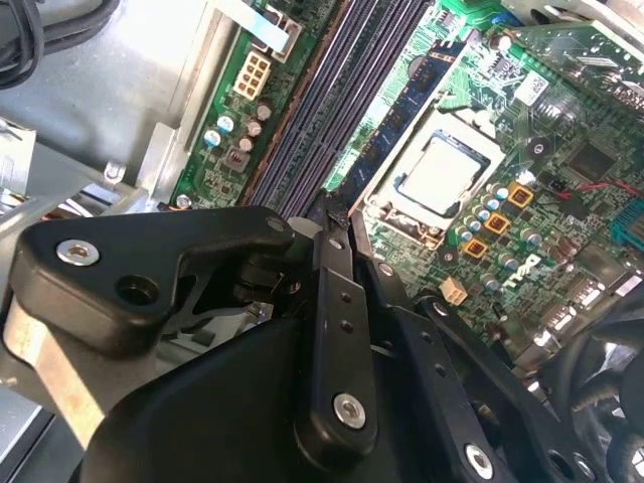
Q: How far is the surface at (589, 28) from me, looking through this camera? Round it.
A: Around 12 centimetres.
Q: In this image, is the processor socket seen at (443, 171) over 30 centimetres away from the camera?
A: No.
Q: Find the depth of the surface at (452, 295). Round it.
A: The camera is 24 centimetres from the surface at (452, 295).
Q: How far is the surface at (149, 140) from me, looking through this camera? Round it.
A: About 22 centimetres.
Q: Please compare the surface at (94, 242) and the surface at (617, 452) and say which is nearer to the camera.
A: The closer one is the surface at (94, 242).
Q: Camera distance of the surface at (88, 423)? Round it.
A: It's about 6 centimetres away.
